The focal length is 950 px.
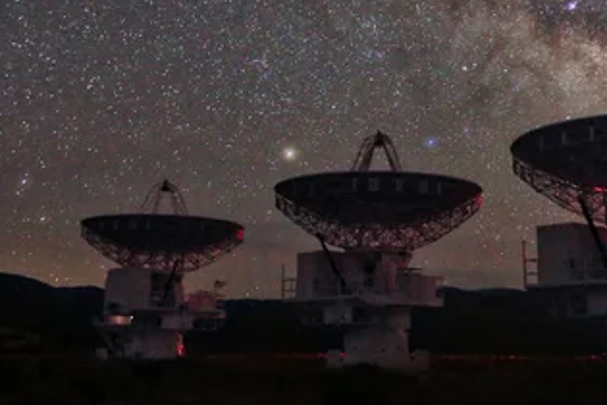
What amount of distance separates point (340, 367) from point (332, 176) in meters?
8.90

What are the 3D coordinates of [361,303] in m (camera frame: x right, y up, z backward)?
(2.73, -4.75, -45.05)

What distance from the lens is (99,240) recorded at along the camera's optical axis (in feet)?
186

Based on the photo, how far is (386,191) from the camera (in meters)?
42.2

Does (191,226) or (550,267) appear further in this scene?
(191,226)

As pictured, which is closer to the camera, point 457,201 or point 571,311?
point 571,311

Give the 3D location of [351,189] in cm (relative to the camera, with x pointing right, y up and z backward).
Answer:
(215, 55, -4253)

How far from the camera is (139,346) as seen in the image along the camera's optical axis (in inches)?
2378

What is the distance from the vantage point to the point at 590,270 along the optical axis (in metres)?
35.8

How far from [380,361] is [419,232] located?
6355mm

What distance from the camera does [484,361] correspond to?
54566mm

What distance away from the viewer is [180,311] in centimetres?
5929

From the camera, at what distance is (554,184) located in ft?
115

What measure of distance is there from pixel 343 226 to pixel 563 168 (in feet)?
43.5

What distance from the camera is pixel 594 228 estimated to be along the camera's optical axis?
113ft

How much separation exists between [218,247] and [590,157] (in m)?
29.4

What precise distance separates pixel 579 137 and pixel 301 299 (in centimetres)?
1818

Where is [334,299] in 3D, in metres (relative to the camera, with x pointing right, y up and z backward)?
(1.48, -4.58, -45.36)

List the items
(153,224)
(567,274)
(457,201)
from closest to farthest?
(567,274)
(457,201)
(153,224)

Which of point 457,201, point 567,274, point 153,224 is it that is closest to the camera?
point 567,274

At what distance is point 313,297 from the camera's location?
4604 cm

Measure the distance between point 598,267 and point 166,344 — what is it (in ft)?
106

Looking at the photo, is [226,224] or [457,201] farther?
[226,224]
